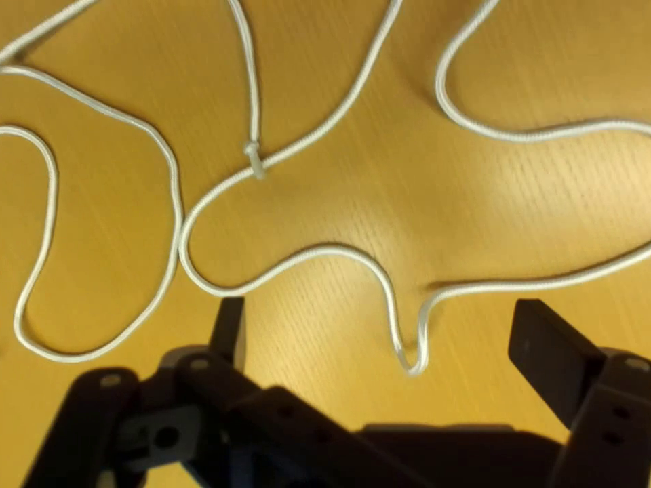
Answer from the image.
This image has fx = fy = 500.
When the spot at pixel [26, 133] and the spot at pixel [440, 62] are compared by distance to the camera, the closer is the spot at pixel [440, 62].
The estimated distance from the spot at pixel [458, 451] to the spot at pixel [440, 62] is 27.1 cm.
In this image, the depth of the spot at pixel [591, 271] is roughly 32.6 cm.
